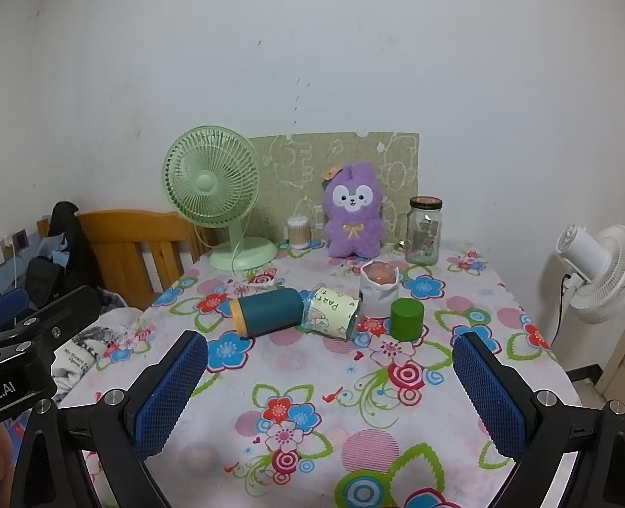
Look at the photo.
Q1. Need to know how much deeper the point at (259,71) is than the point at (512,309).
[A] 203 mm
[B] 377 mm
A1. [A] 203 mm

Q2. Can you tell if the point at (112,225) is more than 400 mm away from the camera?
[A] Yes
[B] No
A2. [A] Yes

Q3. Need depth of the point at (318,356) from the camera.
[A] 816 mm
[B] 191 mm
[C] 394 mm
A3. [C] 394 mm

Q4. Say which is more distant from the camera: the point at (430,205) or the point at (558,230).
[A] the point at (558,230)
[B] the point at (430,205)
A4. [A] the point at (558,230)

